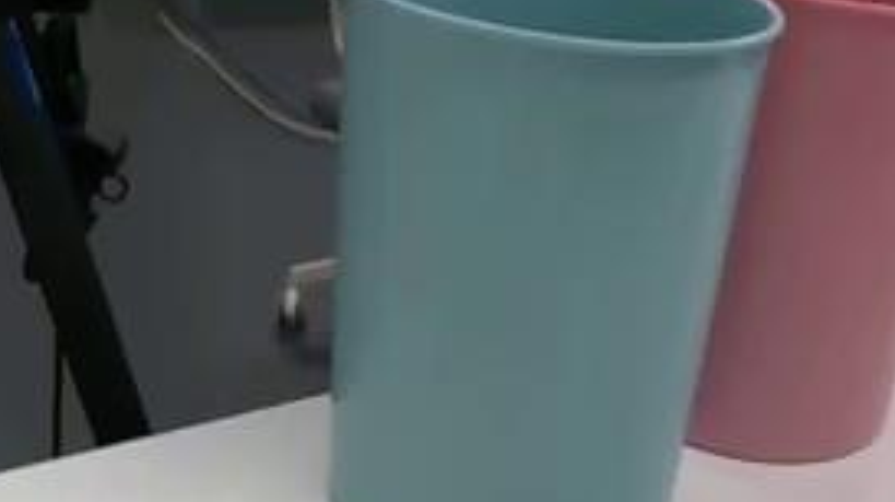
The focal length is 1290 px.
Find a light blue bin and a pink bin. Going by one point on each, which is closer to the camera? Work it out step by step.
Light blue bin: pixel (526, 280), depth ≈ 41.3 cm
Pink bin: pixel (824, 218), depth ≈ 53.1 cm
Depths: 41.3 < 53.1
Answer: light blue bin
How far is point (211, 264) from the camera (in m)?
2.476
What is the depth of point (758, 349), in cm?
56.2
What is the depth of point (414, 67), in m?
0.387
